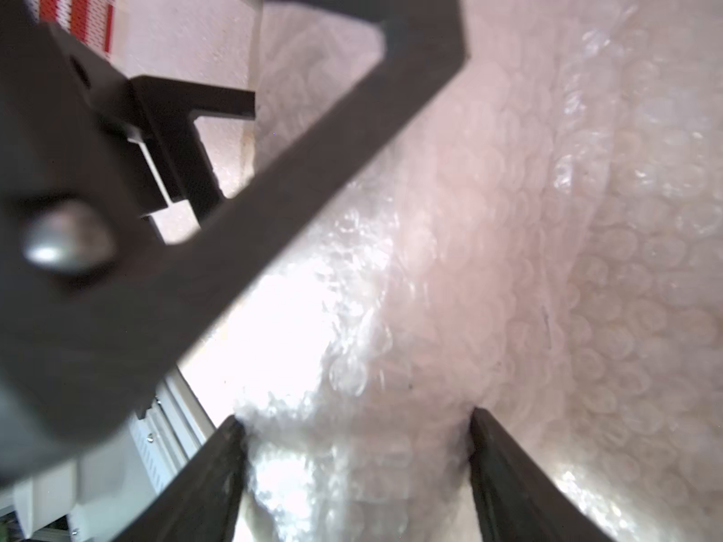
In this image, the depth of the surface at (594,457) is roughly 10.6 cm.
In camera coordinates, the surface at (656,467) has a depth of 9.7 cm.
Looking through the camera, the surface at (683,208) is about 9.2 cm away.
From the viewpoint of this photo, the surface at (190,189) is 12.8 cm away.
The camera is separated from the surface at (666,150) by 9.3 cm.
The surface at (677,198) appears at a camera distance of 9.3 cm.
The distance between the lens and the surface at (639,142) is 9.7 cm.
